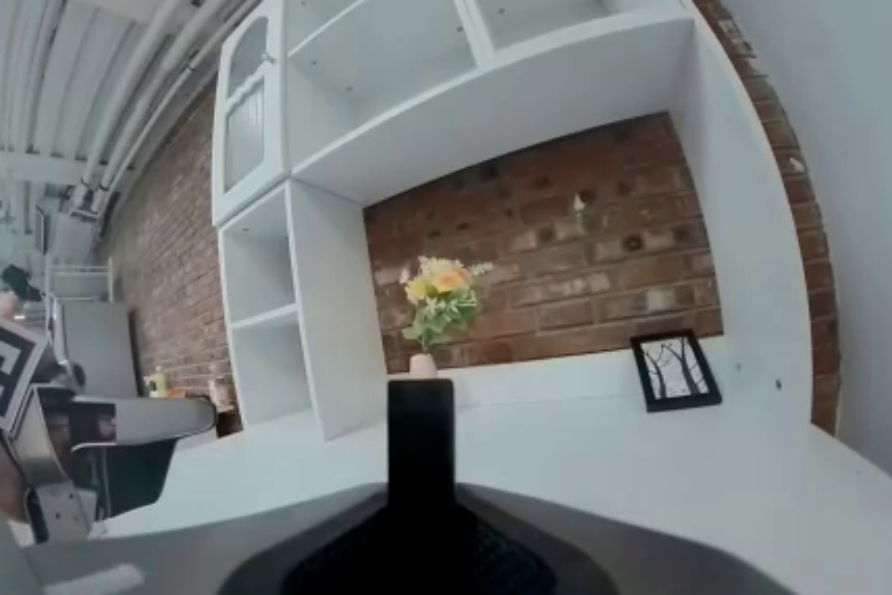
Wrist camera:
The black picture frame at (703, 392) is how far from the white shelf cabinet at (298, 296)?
671 mm
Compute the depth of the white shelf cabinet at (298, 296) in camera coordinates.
537 mm
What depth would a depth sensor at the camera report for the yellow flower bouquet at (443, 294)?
506 mm
